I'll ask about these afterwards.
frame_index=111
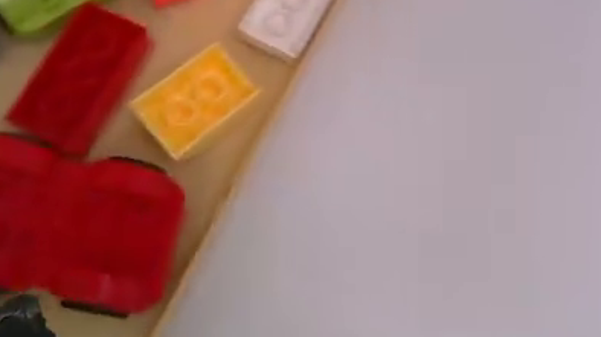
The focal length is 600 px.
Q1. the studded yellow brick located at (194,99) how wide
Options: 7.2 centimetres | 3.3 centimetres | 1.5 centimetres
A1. 3.3 centimetres

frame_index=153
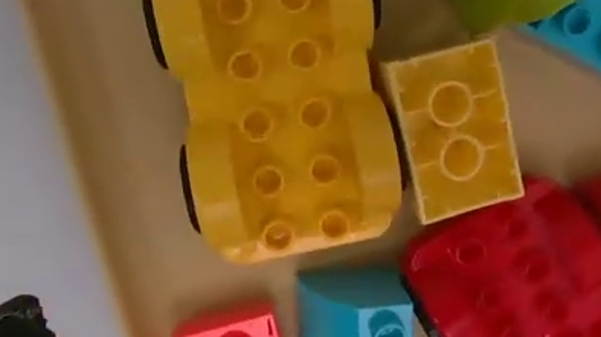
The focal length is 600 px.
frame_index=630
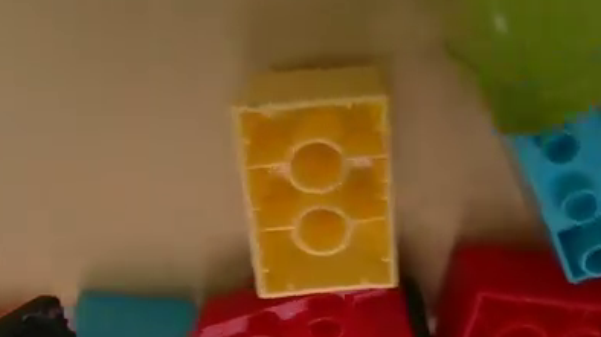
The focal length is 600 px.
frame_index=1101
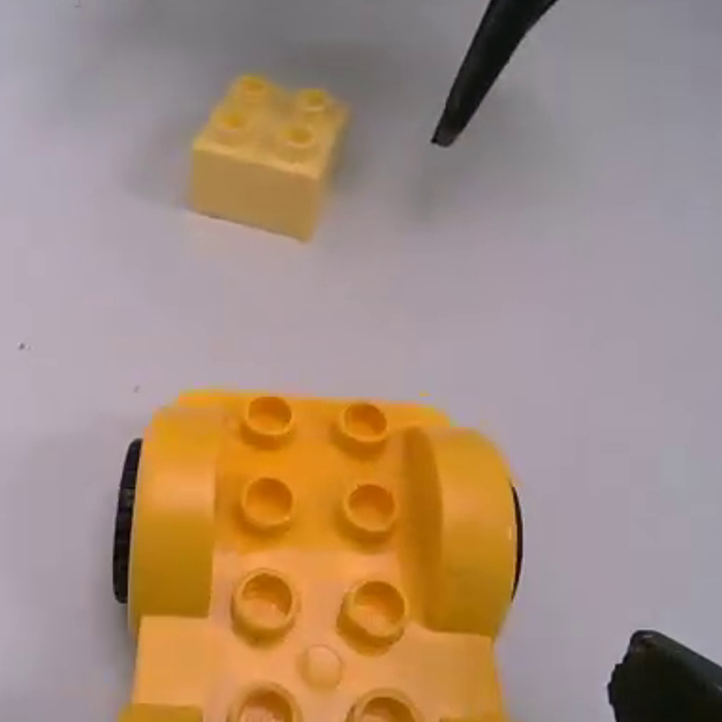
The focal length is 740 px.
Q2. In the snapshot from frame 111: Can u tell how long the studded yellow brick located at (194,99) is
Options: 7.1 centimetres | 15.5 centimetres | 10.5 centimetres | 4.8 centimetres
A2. 4.8 centimetres

